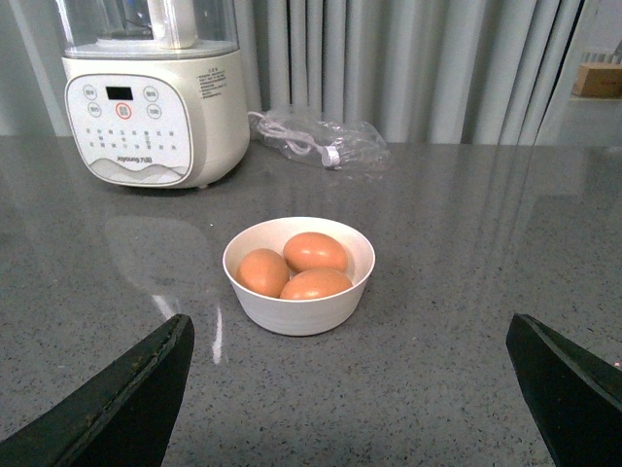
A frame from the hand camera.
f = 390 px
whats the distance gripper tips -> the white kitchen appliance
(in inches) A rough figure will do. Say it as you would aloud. Sixteen inches
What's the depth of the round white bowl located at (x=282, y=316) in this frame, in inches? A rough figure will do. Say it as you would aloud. Eleven inches
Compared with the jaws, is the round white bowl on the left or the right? Left
